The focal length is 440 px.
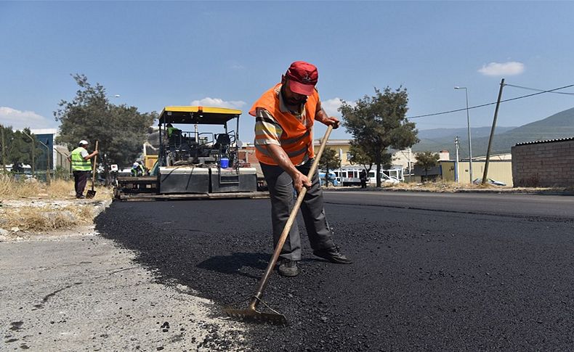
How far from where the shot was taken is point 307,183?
299cm

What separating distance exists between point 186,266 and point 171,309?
1.03m

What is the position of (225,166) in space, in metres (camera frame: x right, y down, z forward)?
(-1.64, -0.25, 11.88)

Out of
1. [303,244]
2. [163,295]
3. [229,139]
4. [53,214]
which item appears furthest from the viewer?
[229,139]

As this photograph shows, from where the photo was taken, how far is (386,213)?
742cm

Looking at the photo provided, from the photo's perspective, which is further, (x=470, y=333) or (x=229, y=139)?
(x=229, y=139)

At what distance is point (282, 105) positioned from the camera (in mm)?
3113

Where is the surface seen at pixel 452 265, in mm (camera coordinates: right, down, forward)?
(1215, 662, 3260)

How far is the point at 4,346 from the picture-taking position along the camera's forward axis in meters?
1.92

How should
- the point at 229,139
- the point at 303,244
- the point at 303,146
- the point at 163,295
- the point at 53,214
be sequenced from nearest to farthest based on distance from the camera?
the point at 163,295
the point at 303,146
the point at 303,244
the point at 53,214
the point at 229,139

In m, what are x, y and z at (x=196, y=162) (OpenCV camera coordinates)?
(-2.49, -0.36, 12.19)

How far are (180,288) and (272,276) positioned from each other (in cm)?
65

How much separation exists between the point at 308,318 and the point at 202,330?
0.53 meters

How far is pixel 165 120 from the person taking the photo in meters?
12.1

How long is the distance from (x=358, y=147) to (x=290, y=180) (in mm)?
29976

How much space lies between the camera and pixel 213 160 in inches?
479

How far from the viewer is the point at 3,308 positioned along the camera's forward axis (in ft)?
7.97

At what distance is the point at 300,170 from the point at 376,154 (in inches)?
1072

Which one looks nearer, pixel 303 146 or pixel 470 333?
pixel 470 333

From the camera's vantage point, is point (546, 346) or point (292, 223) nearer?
point (546, 346)

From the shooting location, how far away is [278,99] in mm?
3121

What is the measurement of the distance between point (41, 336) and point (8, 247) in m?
2.81

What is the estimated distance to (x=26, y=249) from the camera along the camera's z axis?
4.28 metres
